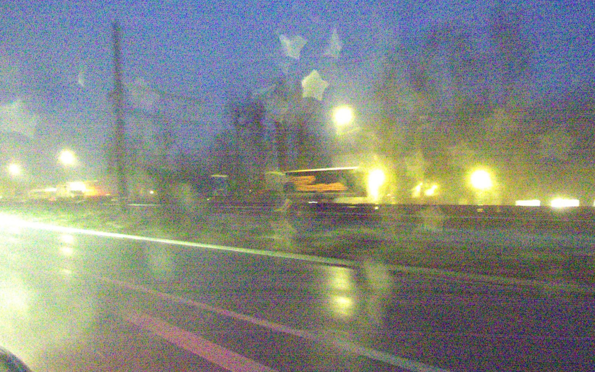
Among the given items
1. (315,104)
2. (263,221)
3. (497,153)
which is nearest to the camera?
(315,104)

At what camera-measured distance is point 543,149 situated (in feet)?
130

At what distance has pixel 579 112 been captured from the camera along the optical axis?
36.7m

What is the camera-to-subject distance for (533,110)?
34229 mm

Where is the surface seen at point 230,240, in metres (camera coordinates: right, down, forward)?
(-2.10, 1.68, 11.39)

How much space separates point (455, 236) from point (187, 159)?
70.9 m

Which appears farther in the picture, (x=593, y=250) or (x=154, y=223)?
(x=154, y=223)

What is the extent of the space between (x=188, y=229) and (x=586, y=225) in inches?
500

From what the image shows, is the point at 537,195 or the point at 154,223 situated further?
the point at 537,195

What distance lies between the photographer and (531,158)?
39.4 meters

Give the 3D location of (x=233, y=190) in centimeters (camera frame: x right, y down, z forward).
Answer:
(-1025, 75, 5848)

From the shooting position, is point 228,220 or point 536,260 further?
point 228,220

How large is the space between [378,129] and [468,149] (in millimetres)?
9933

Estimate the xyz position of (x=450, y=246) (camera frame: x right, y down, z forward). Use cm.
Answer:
(348, 135, 810)

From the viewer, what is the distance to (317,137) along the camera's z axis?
5257 cm

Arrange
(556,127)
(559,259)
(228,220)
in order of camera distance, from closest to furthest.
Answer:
(559,259) → (228,220) → (556,127)

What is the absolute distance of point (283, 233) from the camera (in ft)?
39.0

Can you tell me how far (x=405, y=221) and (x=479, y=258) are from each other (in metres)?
4.62

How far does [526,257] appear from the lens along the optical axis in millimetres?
6895

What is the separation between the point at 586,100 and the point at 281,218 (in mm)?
39216

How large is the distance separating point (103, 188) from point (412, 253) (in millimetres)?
71970

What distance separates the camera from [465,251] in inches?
304

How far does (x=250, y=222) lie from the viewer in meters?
15.2
